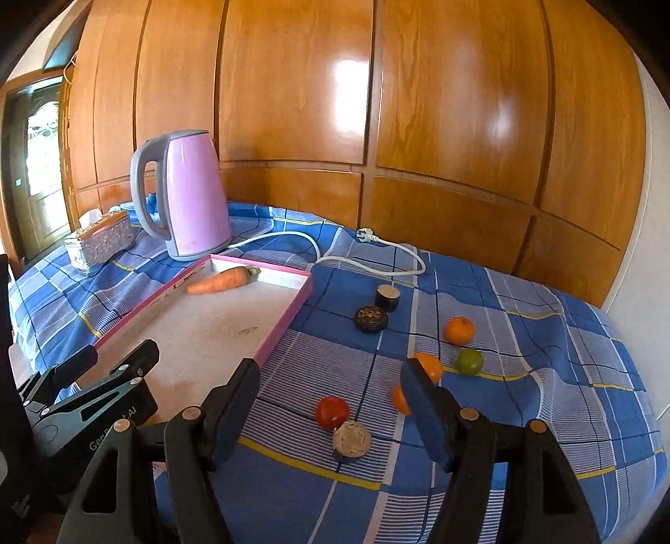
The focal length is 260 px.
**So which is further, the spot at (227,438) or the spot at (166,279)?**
the spot at (166,279)

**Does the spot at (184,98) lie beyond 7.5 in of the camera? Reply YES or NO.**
YES

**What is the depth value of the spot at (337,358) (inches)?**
Estimated at 11.1 in.

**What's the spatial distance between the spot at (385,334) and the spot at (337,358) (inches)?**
I get 3.1 in.

